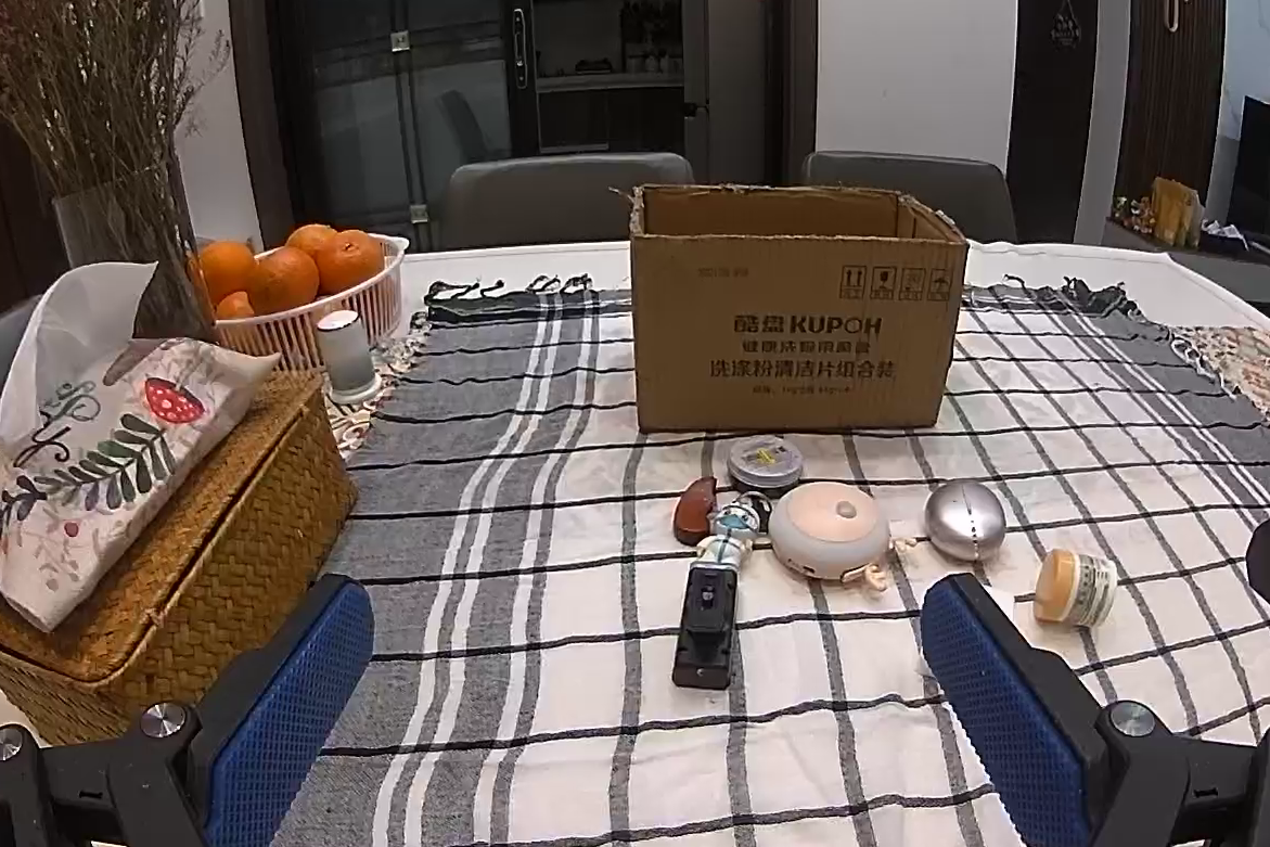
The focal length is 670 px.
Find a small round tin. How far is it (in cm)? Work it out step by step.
Pixel: (765, 462)
Opposite edges: (728, 455), (802, 474)
Apparent size = sqrt((802 - 728)**2 + (474 - 455)**2) = 76 px
True size ~ 5.0 cm
Distance from the camera = focal length * true size / apparent size = 670 * 5.0 / 76 = 44.1 cm
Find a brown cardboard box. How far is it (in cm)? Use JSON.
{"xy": [794, 316], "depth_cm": 43.7}
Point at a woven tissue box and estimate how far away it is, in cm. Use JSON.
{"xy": [166, 576], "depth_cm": 23.4}
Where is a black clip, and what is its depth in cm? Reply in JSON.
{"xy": [705, 627], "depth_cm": 29.2}
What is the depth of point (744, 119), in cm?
180.1
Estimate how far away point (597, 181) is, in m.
0.91
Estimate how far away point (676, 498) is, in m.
0.43
